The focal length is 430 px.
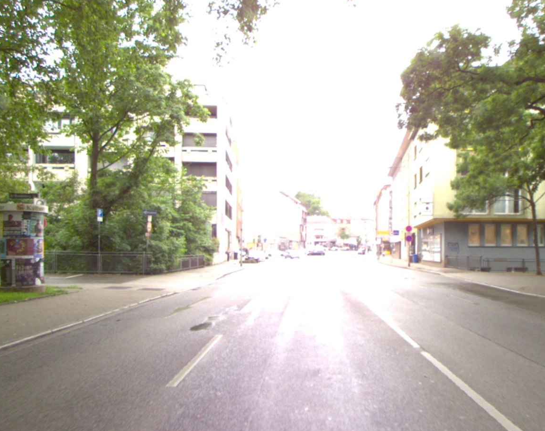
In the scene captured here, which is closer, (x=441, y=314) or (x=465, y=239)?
(x=441, y=314)

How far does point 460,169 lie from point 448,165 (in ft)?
19.9

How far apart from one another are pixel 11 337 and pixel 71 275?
16.2 metres

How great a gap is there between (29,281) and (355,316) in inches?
403

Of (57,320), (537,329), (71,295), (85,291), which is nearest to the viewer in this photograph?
(537,329)

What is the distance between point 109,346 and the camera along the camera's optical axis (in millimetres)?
7789

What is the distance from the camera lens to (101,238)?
24409mm

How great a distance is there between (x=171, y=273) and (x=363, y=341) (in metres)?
19.1

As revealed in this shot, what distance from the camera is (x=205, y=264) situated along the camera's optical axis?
33.8m

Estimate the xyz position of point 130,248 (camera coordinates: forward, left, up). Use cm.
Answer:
(2412, 762, -185)

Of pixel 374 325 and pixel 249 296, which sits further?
pixel 249 296

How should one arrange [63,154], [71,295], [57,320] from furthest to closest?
[63,154]
[71,295]
[57,320]

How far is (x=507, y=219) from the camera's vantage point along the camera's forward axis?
31825mm

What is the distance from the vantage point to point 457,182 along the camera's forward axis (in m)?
27.5

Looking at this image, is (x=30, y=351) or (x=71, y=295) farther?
(x=71, y=295)

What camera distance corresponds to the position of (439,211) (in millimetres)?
32244

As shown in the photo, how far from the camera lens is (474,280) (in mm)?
21355

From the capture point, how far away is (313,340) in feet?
25.2

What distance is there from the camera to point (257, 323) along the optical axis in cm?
950

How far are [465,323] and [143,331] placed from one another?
6.96 m

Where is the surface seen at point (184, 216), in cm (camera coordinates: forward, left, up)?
(3178, 616, -18)

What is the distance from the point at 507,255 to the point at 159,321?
3098 cm

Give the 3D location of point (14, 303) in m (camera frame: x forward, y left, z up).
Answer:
(12.09, 6.95, -2.43)
